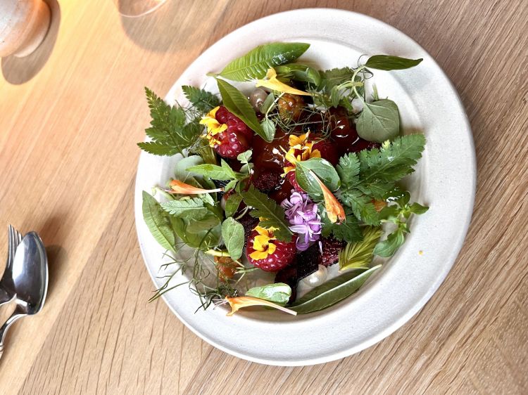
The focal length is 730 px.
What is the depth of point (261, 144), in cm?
42.1
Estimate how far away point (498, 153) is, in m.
0.398
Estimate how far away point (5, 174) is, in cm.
52.8
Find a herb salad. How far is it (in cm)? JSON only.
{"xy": [281, 180], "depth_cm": 41.3}
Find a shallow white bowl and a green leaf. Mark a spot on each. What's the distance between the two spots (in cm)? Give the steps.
Shallow white bowl: pixel (425, 185), depth ≈ 38.7 cm
Green leaf: pixel (332, 292), depth ≈ 40.5 cm
Offset across the image ≈ 7.5 cm
Depth offset = 40.5 - 38.7 = 1.8 cm
Straight-line distance = √(offset across the image² + depth offset²) = √(7.5² + 1.8²) = 7.7 cm
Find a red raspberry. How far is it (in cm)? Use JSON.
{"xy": [232, 135], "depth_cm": 41.8}
